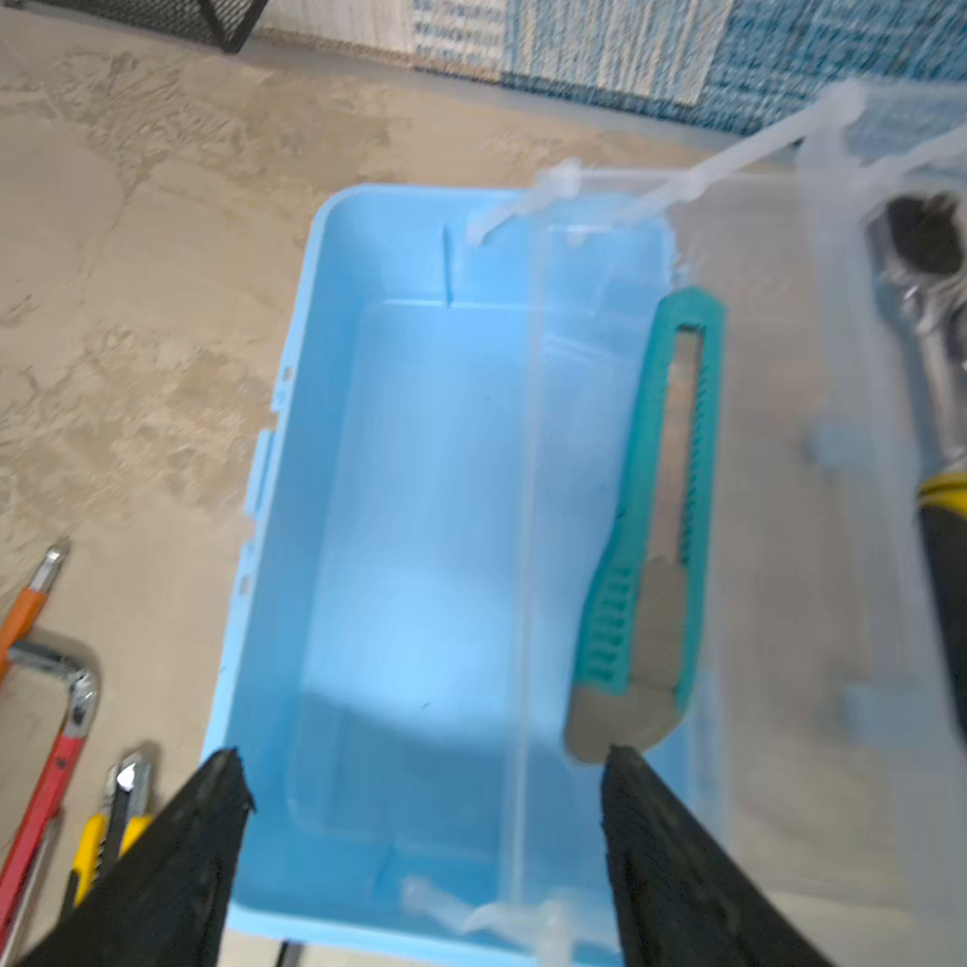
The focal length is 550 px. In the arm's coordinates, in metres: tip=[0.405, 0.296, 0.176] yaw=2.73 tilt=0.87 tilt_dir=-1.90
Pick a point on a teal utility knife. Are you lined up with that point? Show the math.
Teal utility knife: at (638, 639)
Going straight down, the gripper lands at: (451, 749)
Gap right in the image ≈ 0.059 m
Gap up in the image ≈ 0.031 m
Image right, in the arm's axes = (cos(yaw), sin(yaw)) = (cos(2.73), sin(2.73)) = (-0.916, 0.400)
Image up, in the arm's axes = (-sin(yaw), cos(yaw)) = (-0.400, -0.916)
Move = gap right × image right + gap up × image up = 0.059 × (-0.916, 0.400) + 0.031 × (-0.400, -0.916) = (-0.066, -0.005) m
New position = tip + move = (0.405, 0.296) + (-0.066, -0.005) = (0.339, 0.291) m
Length of the move = √((-0.066)² + (-0.005)²) = 0.066 m
Lined up (within 0.02 m)? 0.066 ≥ 0.02, so no
